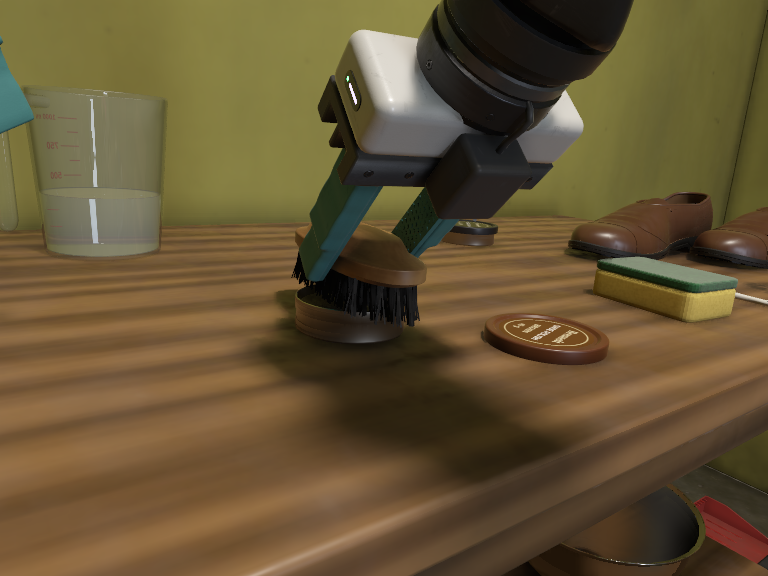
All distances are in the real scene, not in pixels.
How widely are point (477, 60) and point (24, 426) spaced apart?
228 millimetres

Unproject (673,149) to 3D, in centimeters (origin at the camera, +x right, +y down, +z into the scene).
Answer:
(69.6, -33.3, 140.5)

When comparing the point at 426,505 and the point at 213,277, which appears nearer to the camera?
the point at 426,505

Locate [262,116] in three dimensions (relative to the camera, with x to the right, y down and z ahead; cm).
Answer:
(-16.3, -23.0, 78.5)

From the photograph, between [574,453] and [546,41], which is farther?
[574,453]

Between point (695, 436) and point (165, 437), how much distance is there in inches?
10.68

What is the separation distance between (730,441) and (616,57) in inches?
38.05

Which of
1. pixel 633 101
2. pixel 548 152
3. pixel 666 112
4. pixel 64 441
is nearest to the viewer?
pixel 64 441

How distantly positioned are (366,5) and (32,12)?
16.78 inches

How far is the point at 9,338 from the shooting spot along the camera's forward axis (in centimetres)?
32.6

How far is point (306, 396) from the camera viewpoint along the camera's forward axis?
0.279 meters

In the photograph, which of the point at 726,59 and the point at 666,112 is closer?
the point at 666,112

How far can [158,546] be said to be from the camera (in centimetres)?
17.2

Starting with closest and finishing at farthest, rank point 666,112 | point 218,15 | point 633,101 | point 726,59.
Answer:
point 218,15 < point 633,101 < point 666,112 < point 726,59

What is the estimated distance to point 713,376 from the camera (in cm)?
34.2

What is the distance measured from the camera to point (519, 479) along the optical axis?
0.748ft

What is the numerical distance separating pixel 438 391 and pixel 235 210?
1.874ft

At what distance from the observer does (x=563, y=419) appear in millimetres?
273

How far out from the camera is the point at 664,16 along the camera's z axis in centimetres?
125.9

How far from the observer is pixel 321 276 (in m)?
0.353

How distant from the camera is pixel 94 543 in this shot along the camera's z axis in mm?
172

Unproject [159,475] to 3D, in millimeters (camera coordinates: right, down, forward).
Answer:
(-80, 67, 208)

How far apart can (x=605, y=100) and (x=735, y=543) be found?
3.535ft
